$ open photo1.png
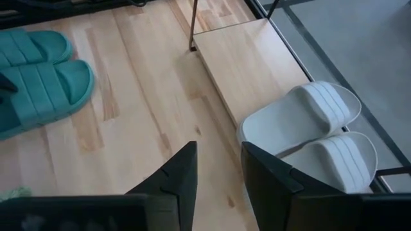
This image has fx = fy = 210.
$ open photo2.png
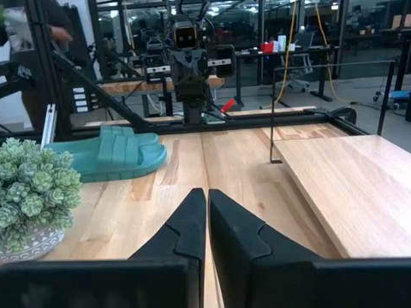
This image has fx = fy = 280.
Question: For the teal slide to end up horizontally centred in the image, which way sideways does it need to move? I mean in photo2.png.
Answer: right

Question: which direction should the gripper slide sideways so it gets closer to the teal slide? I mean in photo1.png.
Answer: left

